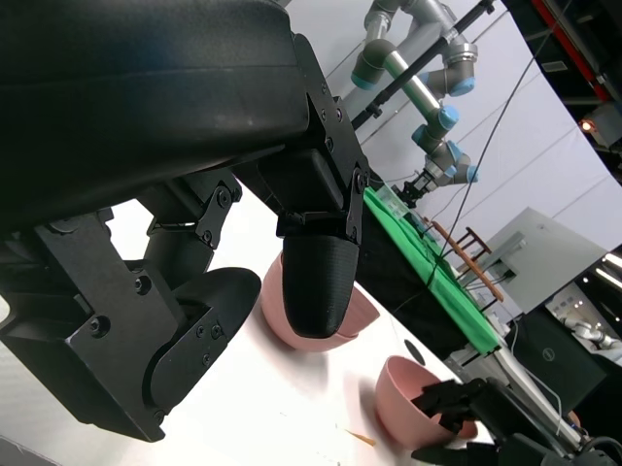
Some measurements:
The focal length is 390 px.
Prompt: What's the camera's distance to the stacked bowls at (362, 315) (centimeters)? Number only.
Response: 35.6

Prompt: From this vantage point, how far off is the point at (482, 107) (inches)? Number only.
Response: 86.0

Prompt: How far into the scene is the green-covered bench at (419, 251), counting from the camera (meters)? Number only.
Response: 1.155

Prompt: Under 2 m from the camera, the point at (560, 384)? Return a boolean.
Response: true

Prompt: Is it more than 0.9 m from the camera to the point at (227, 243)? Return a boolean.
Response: false

